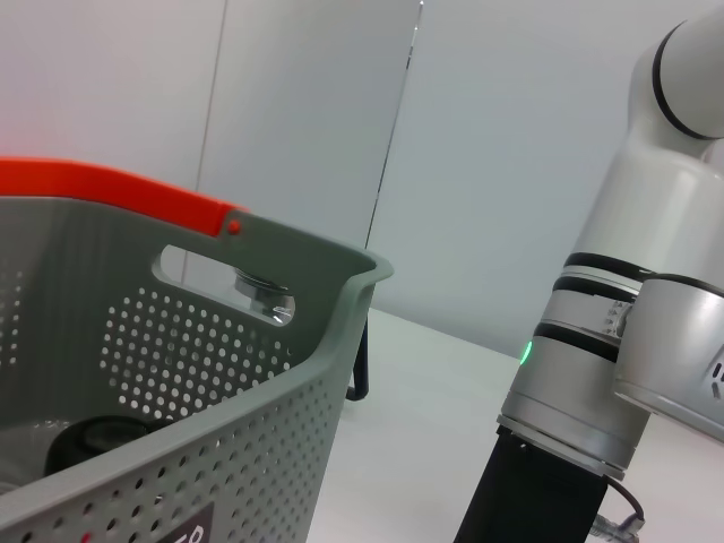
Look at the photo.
depth margin the spot at pixel column 140, row 251 over the spot at pixel column 708, row 343 (millimeters) = 150
depth at the spot at pixel column 238, row 144 (millimeters) = 659
nearer of the spot at pixel column 137, row 272 and the spot at pixel column 606, row 341 = spot at pixel column 606, row 341
the spot at pixel column 257, row 216 camera depth (millimeters) = 432
measured distance the spot at pixel column 238, row 144 to the spot at pixel column 257, row 216 (millimeters) = 248
